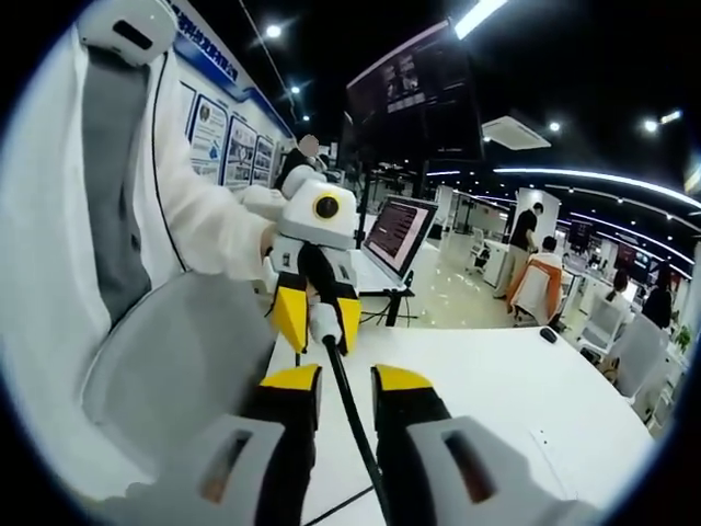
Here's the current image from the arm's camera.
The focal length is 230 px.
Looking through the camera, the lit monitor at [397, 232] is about 27.8 in away.
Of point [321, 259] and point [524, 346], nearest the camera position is point [321, 259].
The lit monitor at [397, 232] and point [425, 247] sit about 56.6 in from each other.
